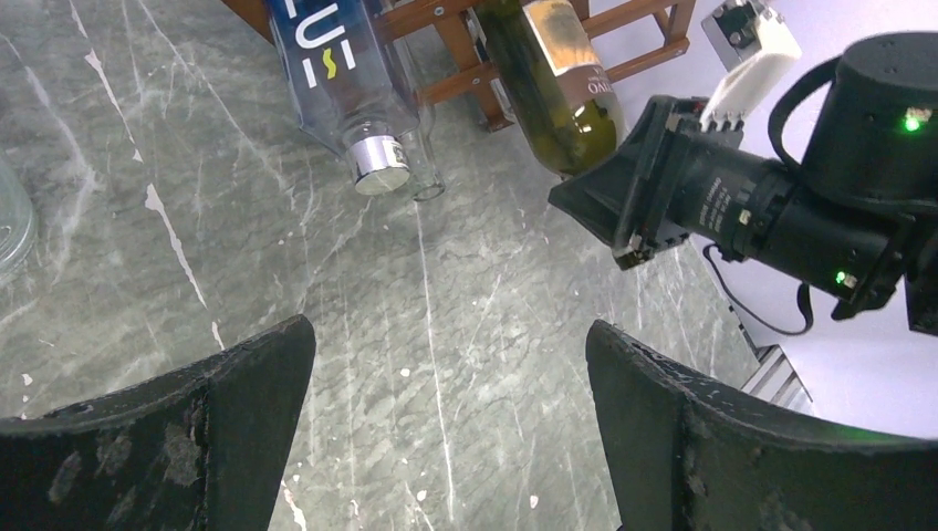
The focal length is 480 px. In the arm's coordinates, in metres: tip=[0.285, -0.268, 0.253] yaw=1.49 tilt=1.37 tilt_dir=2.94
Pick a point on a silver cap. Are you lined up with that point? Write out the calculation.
Silver cap: at (376, 157)
Where the gripper would land if lowered vertically: (285, 421)
Gap right in the picture ≈ -0.003 m
Gap up in the picture ≈ 0.123 m
Picture right, in the arm's axes = (cos(yaw), sin(yaw)) = (cos(1.49), sin(1.49)) = (0.081, 0.997)
Picture up, in the arm's axes = (-sin(yaw), cos(yaw)) = (-0.997, 0.081)
Move = gap right * picture right + gap up * picture up = -0.003 * (0.081, 0.997) + 0.123 * (-0.997, 0.081) = (-0.123, 0.007) m
Target = tip + move = (0.285, -0.268) + (-0.123, 0.007) = (0.162, -0.261) m
Length of the move = sqrt((-0.123)^2 + 0.007^2) = 0.123 m
Lined up (within 0.02 m)? 0.123 >= 0.02, so no
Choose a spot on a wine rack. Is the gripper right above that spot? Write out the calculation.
Wine rack: at (405, 21)
Where the gripper would land if lowered vertically: (285, 421)
Gap right in the picture ≈ 0.008 m
Gap up in the picture ≈ 0.255 m
Picture right, in the arm's axes = (cos(yaw), sin(yaw)) = (cos(1.49), sin(1.49)) = (0.081, 0.997)
Picture up, in the arm's axes = (-sin(yaw), cos(yaw)) = (-0.997, 0.081)
Move = gap right * picture right + gap up * picture up = 0.008 * (0.081, 0.997) + 0.255 * (-0.997, 0.081) = (-0.254, 0.029) m
Target = tip + move = (0.285, -0.268) + (-0.254, 0.029) = (0.031, -0.239) m
Length of the move = sqrt((-0.254)^2 + 0.029^2) = 0.256 m
Lined up (within 0.02 m)? 0.256 >= 0.02, so no
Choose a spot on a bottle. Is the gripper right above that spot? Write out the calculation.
Bottle: at (539, 47)
Where the gripper would land if lowered vertically: (285, 421)
Gap right in the picture ≈ 0.098 m
Gap up in the picture ≈ 0.248 m
Picture right, in the arm's axes = (cos(yaw), sin(yaw)) = (cos(1.49), sin(1.49)) = (0.081, 0.997)
Picture up, in the arm's axes = (-sin(yaw), cos(yaw)) = (-0.997, 0.081)
Move = gap right * picture right + gap up * picture up = 0.098 * (0.081, 0.997) + 0.248 * (-0.997, 0.081) = (-0.239, 0.118) m
Target = tip + move = (0.285, -0.268) + (-0.239, 0.118) = (0.046, -0.150) m
Length of the move = sqrt((-0.239)^2 + 0.118^2) = 0.267 m
Lined up (within 0.02 m)? 0.267 >= 0.02, so no
